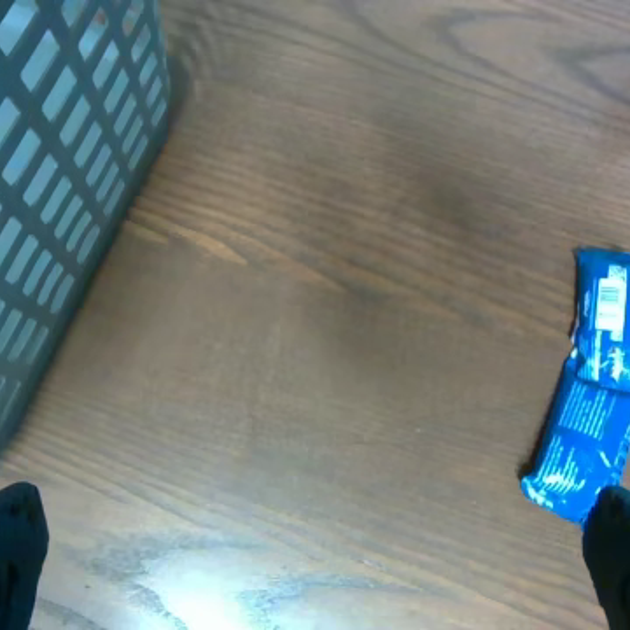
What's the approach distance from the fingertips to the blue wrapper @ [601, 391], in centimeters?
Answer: Roughly 24.5cm.
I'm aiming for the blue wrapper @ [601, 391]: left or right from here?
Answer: Confirmed: right.
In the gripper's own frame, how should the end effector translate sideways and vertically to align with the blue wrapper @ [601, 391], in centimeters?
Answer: The gripper should go 19.2cm to the right and 13.8cm down.
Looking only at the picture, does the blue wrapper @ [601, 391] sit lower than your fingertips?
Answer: No.
